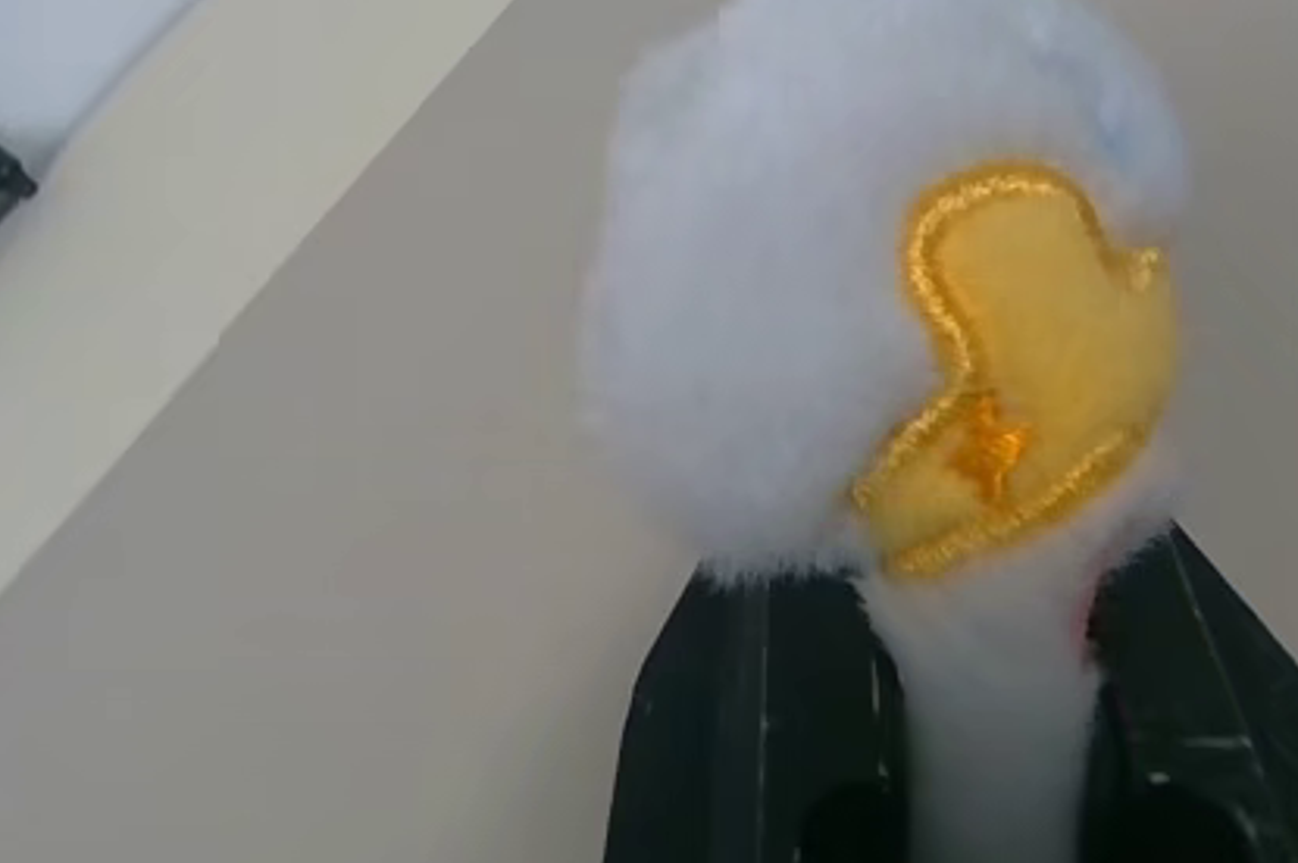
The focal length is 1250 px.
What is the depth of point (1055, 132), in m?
0.072
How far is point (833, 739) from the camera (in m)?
0.061
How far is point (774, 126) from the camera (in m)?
0.070
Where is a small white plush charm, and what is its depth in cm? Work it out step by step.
Position in the image: (877, 333)
Edges: (623, 463), (1169, 491)
Apparent span = sqrt((1169 - 623)**2 + (491 - 463)**2) = 547 px
Physical span ~ 3.1 cm
Distance = focal length * physical span / apparent span = 1250 * 3.1 / 547 = 7.1 cm
